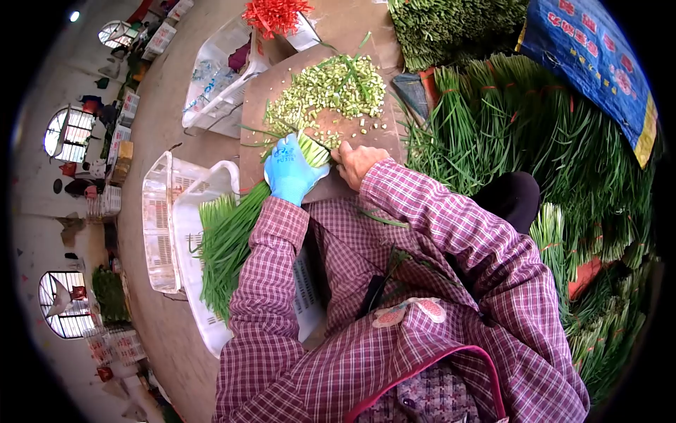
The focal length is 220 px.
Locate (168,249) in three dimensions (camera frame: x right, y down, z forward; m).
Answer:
(-1.047, 0.263, 0.987)

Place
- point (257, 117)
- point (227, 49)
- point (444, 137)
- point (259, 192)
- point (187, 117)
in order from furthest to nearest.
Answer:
point (227, 49) > point (187, 117) > point (444, 137) > point (257, 117) > point (259, 192)

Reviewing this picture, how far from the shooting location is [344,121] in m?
0.427

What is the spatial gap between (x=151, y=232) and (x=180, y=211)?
0.368m

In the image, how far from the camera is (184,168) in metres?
0.876

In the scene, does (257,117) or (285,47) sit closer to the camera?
(257,117)

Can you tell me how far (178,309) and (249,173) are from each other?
1778 millimetres

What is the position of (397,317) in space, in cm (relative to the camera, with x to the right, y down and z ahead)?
(7.6, 14.7, 25.2)

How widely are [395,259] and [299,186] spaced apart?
0.277 metres

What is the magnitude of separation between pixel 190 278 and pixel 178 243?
15.4 cm

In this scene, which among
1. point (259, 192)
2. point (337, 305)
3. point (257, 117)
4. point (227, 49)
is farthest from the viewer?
point (227, 49)

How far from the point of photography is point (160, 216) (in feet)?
3.333

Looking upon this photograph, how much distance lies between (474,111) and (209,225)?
3.658ft

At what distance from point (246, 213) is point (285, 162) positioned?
0.153 m

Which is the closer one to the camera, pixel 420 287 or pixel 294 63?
pixel 420 287

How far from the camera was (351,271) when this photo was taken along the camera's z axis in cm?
45.4

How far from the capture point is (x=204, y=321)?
673mm

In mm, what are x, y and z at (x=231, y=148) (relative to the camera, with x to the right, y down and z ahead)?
(-599, -323, 1052)

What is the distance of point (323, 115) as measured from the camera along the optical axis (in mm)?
448

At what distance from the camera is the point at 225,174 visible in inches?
27.02

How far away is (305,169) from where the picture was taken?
0.358 metres

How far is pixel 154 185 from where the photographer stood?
3.228ft
